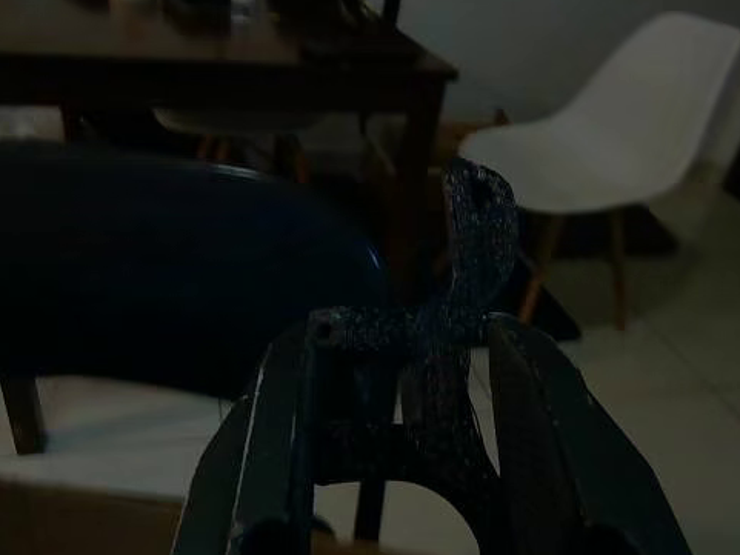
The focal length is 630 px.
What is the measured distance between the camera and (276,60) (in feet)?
2.657

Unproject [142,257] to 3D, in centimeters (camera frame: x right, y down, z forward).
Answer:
(-16.4, -1.5, 44.9)

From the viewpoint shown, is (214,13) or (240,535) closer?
(240,535)

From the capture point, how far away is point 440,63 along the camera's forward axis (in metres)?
0.883

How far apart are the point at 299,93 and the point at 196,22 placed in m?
0.216

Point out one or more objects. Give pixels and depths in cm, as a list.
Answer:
- black scrap (454, 305): 10.9 cm

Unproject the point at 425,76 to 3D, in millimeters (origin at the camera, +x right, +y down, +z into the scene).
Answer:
(76, -279, 864)

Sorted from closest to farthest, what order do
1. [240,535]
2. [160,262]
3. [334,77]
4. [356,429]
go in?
[240,535] → [356,429] → [160,262] → [334,77]

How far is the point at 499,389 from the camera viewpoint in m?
0.095

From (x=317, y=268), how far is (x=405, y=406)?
0.352 metres

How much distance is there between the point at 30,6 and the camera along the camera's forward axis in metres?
0.852

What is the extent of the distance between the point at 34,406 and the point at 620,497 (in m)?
1.055

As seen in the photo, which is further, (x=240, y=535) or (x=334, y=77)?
(x=334, y=77)

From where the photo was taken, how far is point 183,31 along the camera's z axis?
0.852 meters

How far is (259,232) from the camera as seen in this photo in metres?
0.451

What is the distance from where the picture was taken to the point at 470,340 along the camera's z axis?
0.350 feet

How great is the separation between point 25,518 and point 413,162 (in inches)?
26.99

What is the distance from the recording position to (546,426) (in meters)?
0.079
